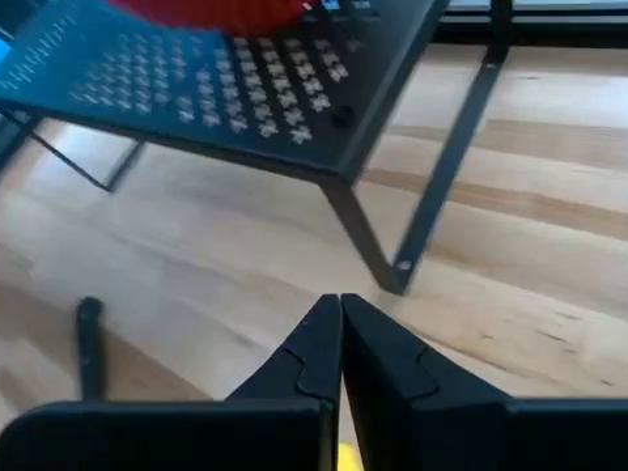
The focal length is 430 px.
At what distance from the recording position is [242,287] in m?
0.305

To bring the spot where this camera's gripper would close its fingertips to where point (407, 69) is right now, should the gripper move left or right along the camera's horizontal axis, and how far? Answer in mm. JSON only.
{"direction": "right", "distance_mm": 28}

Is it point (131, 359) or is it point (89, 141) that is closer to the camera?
point (131, 359)

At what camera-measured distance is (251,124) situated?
0.173 m

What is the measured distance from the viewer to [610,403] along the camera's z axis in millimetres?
36

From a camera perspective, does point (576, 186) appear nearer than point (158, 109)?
No

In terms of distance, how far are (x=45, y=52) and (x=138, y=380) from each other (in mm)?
237

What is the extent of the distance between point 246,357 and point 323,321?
0.677ft

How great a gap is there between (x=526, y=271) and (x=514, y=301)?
1.9cm

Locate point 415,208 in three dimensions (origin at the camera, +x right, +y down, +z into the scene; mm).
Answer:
(67, -18, 285)

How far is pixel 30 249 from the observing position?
16.35 inches

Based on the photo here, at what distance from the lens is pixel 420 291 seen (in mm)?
258

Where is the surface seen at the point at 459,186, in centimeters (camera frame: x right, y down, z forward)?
(9.6, -3.2, 28.2)

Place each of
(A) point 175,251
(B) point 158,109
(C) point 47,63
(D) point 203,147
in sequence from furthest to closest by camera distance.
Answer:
1. (A) point 175,251
2. (C) point 47,63
3. (B) point 158,109
4. (D) point 203,147

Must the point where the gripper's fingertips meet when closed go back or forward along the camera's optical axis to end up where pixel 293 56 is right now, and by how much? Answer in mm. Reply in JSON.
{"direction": "forward", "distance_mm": 76}

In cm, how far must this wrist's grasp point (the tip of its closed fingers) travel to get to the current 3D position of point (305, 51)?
12.4

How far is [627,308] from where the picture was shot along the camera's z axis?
8.52 inches

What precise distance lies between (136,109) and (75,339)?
0.675ft

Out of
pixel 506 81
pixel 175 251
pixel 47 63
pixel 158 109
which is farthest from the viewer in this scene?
pixel 175 251

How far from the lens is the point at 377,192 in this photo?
0.302 meters

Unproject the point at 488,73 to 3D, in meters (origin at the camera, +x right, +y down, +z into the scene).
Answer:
(0.129, -0.119, 0.316)

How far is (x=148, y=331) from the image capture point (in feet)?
1.038

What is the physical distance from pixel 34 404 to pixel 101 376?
0.229 ft

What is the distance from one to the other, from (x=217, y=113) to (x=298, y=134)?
1.82 inches

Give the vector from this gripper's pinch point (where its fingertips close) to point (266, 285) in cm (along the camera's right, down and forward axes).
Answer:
(-4.2, 1.7, 19.0)

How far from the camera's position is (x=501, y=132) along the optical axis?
289mm

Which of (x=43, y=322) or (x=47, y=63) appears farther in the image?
(x=43, y=322)
